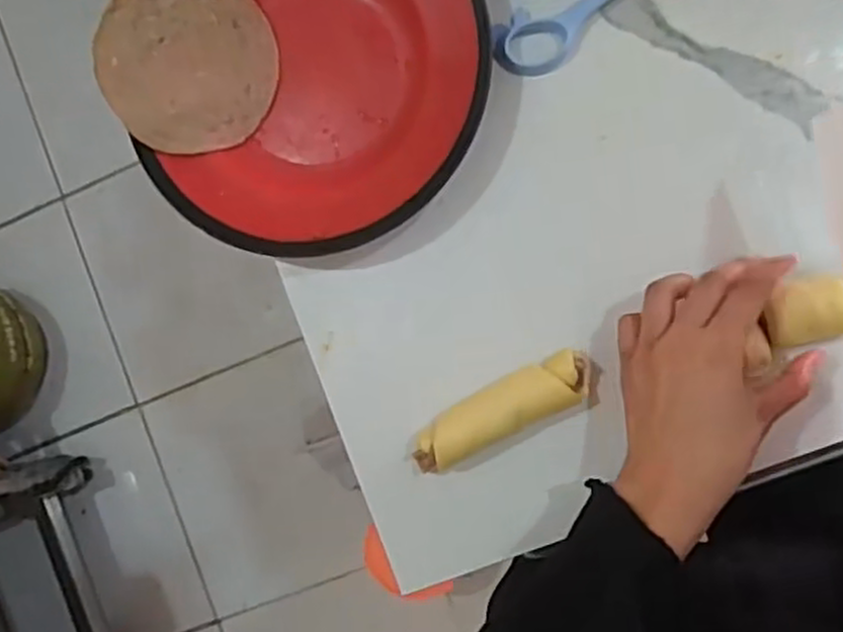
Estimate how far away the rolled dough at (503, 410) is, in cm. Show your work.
Edges: (412, 454), (592, 367)
Actual span ≈ 11.3 cm
Span in the image = √((592 - 412)² + (454 - 367)²) = 200 px
Focal length ≈ 770 px
Distance from the camera = focal length × actual span / span in the image = 770 × 11.3 / 200 = 43.5 cm
